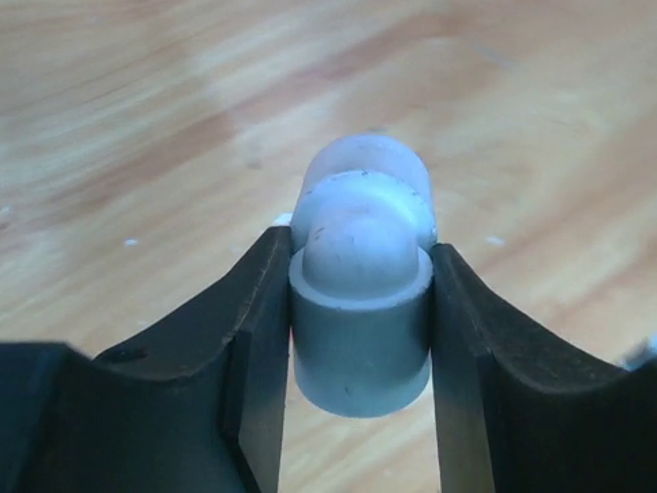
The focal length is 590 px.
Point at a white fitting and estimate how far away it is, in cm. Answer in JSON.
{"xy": [365, 234], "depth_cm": 12.4}
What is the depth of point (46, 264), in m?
0.25
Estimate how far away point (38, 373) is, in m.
0.04
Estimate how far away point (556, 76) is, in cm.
32.3
